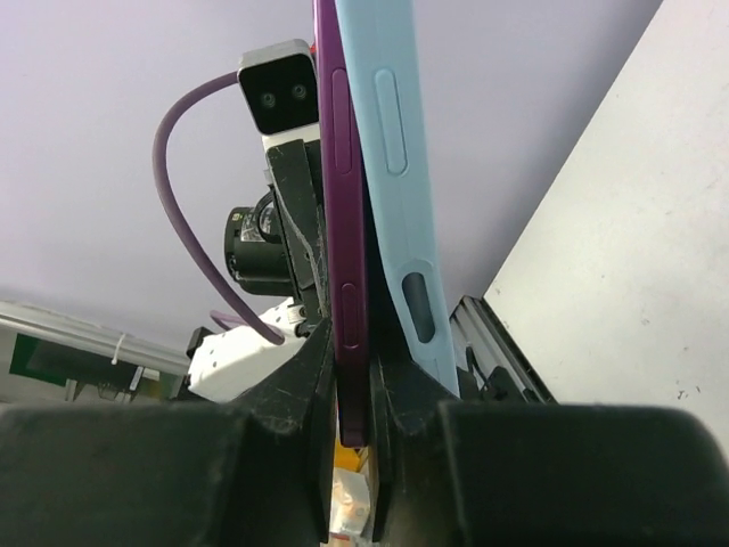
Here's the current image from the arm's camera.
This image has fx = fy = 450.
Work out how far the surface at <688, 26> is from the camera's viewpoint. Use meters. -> 0.534
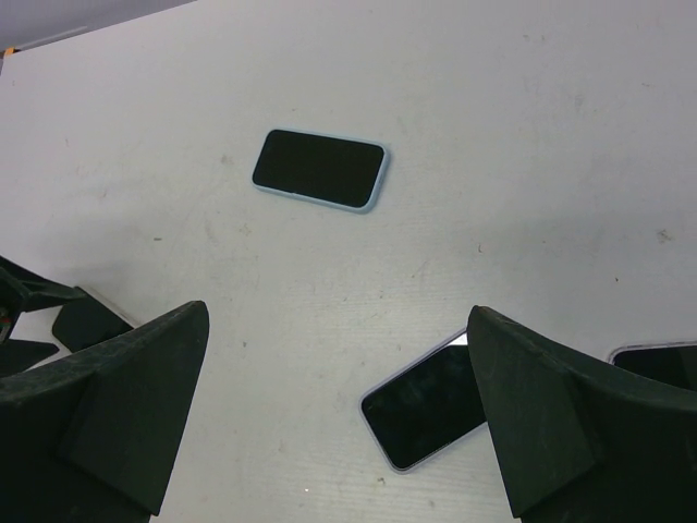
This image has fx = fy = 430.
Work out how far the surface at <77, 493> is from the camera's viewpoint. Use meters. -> 0.077
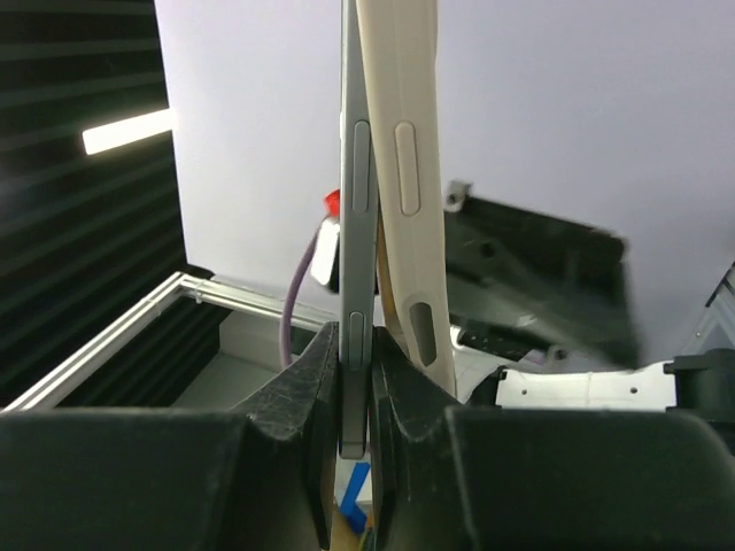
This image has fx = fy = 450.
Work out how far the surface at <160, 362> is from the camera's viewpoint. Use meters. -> 3.003
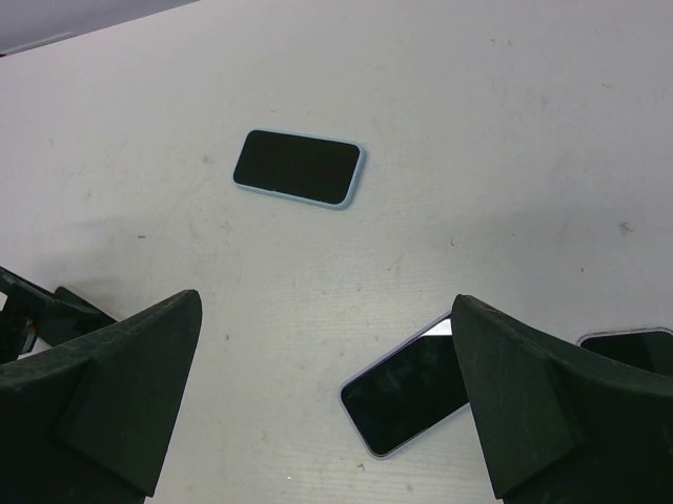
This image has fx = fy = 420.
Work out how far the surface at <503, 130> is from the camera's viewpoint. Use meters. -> 0.404
